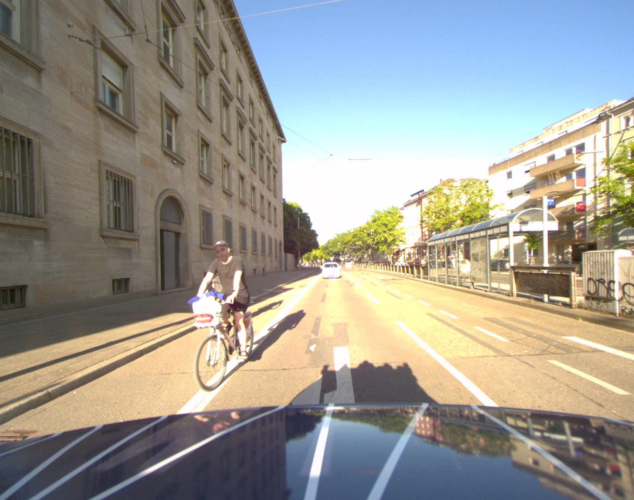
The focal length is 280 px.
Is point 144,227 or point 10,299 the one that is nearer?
point 10,299

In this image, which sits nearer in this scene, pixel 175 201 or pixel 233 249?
pixel 175 201

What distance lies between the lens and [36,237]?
7418 millimetres

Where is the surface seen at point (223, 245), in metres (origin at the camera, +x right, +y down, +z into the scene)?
(-6.26, -0.25, 19.26)

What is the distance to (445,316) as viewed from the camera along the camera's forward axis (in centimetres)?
757

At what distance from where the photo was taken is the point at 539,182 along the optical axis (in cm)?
3429

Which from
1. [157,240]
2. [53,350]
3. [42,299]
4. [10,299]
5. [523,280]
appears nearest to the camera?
[53,350]

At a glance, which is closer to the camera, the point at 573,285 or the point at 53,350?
the point at 53,350

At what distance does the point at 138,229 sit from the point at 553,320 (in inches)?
541

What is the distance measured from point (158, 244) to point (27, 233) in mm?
5131

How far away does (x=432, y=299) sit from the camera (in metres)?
10.7

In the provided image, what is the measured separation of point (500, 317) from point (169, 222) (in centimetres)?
1377

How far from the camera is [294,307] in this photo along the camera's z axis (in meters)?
10.2

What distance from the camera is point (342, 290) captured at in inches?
604

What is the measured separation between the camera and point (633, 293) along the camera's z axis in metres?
5.28

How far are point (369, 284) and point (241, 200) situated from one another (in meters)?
12.3

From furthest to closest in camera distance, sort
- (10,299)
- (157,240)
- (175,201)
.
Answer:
(175,201), (157,240), (10,299)

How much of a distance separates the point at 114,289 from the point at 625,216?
40.3 m

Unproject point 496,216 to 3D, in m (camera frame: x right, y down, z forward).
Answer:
(27.21, -4.96, 40.88)

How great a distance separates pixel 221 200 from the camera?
19167 mm

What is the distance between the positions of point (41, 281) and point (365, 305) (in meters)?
9.32

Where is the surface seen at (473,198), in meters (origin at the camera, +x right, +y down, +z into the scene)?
(22.29, -7.27, 38.63)

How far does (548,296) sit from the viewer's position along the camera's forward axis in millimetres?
7451
